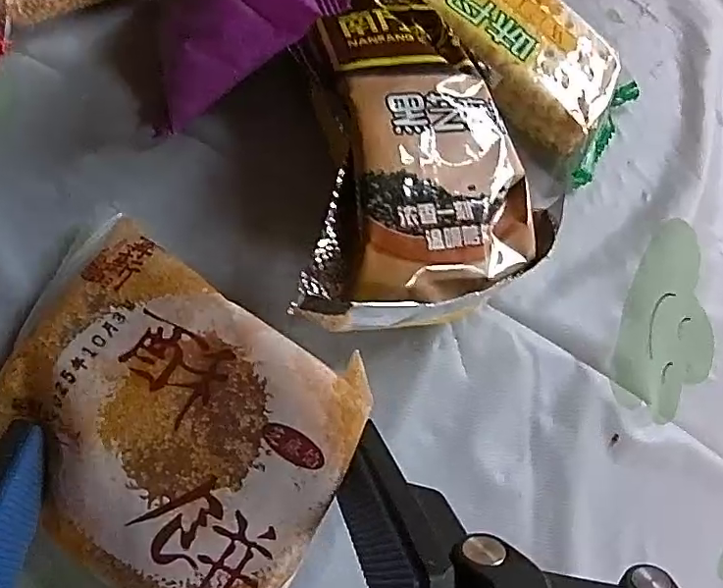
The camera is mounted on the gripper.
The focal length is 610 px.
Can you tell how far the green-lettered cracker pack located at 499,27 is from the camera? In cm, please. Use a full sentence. The z-distance from the camera to the green-lettered cracker pack located at 499,27 is 17.4 centimetres.
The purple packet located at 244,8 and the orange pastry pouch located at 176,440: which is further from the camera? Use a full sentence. Of the purple packet located at 244,8 and the orange pastry pouch located at 176,440, the one farther from the camera is the purple packet.
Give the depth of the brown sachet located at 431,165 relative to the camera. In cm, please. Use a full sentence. The camera sees the brown sachet located at 431,165 at a depth of 13.5 centimetres.
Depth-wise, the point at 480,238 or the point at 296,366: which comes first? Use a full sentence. Between the point at 480,238 and the point at 296,366, the lens is nearest to the point at 296,366.
